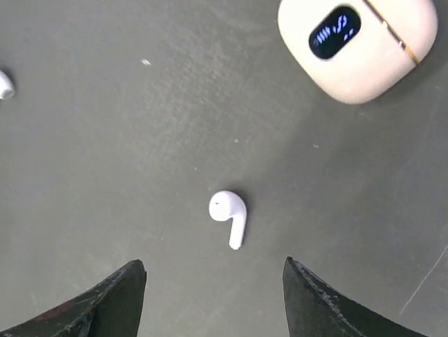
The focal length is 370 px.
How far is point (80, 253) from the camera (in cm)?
25.5
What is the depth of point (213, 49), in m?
0.174
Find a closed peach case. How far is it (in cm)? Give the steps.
Location: (358, 39)
Edges: (286, 45), (432, 45)
Size in pixels = 432 − 286 = 146 px
Actual size ≈ 5.0 cm
Distance = focal length × actual size ÷ size in pixels = 370 × 5.0 ÷ 146 = 12.7 cm
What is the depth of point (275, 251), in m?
0.191
